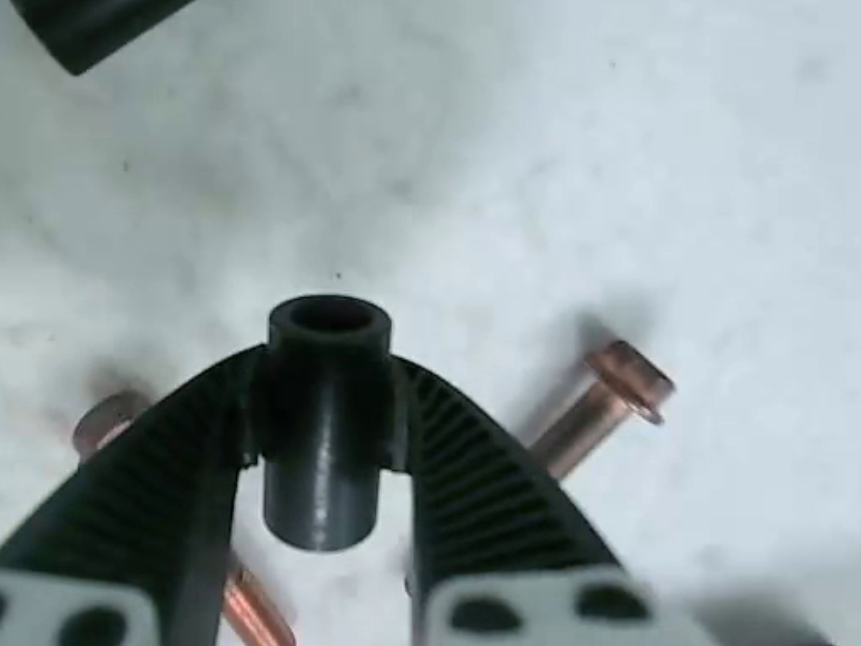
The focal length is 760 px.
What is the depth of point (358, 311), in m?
0.120
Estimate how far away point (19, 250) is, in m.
0.129
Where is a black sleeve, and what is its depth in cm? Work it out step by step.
Pixel: (327, 424)
Edge pixels: (329, 295), (329, 551)
Span in pixels = 551 − 295 = 256 px
Real span ≈ 3.9 cm
Distance from the camera = focal length × real span ÷ span in pixels = 760 × 3.9 ÷ 256 = 11.6 cm
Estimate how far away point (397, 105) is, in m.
0.134
